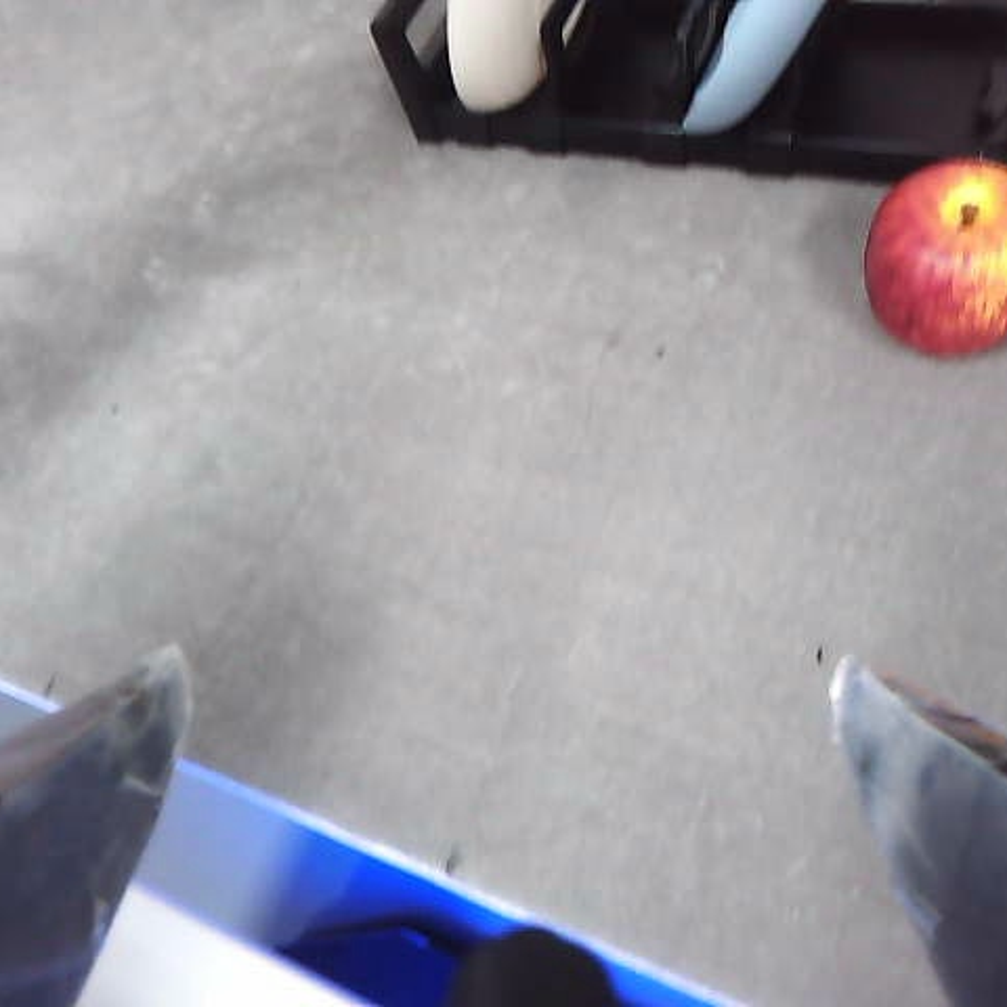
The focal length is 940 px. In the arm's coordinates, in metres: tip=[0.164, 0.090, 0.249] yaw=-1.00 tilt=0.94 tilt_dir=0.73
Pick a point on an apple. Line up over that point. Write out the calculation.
Apple: pixel (959, 246)
Spot straight below the gripper: (655, 925)
Offset right in the picture ≈ 0.137 m
Offset up in the picture ≈ 0.225 m
Picture right, in the arm's axes = (cos(yaw), sin(yaw)) = (cos(-1.00), sin(-1.00)) = (0.540, -0.841)
Picture up, in the arm's axes = (-sin(yaw), cos(yaw)) = (0.841, 0.540)
Move = offset right × picture right + offset up × picture up = 0.137 × (0.540, -0.841) + 0.225 × (0.841, 0.540) = (0.263, 0.006) m
Goal = tip + move = (0.164, 0.090) + (0.263, 0.006) = (0.427, 0.096) m
Distance to move = √(0.263² + 0.006²) = 0.263 m
Lined up already (within 0.02 m)? 0.263 ≥ 0.02, so no
